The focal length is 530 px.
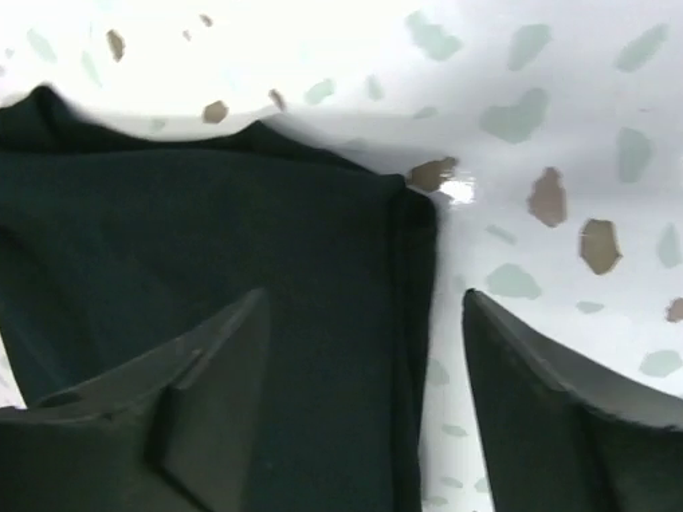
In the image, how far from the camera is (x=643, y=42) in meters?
0.138

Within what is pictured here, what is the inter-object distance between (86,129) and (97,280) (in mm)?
80

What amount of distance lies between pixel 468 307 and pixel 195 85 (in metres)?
0.143

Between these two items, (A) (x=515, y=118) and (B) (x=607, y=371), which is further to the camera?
(A) (x=515, y=118)

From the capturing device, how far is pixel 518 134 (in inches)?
6.49

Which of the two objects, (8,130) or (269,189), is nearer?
(269,189)

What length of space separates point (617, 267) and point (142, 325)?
228mm

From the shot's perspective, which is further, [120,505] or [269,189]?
[269,189]

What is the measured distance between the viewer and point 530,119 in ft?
0.528

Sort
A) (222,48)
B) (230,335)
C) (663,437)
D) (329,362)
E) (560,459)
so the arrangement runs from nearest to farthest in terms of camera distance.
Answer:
(663,437)
(560,459)
(230,335)
(222,48)
(329,362)

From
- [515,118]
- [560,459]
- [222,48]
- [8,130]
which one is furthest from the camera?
[8,130]

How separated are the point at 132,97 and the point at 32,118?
6.3 centimetres

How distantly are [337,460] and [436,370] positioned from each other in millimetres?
70

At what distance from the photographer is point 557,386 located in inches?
3.11

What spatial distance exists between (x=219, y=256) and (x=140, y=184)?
47 mm

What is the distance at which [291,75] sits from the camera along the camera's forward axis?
19.1cm

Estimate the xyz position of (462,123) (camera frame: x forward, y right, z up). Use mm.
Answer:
(171, 40, 44)

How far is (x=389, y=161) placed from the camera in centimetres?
19.0

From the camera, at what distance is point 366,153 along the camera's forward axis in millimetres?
193

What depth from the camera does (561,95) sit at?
0.154 m

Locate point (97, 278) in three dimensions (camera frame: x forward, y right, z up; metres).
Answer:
(0.283, -0.128, -0.011)

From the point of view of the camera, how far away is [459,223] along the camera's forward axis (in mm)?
190

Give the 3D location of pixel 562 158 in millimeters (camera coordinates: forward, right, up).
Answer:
(162, 70, 31)
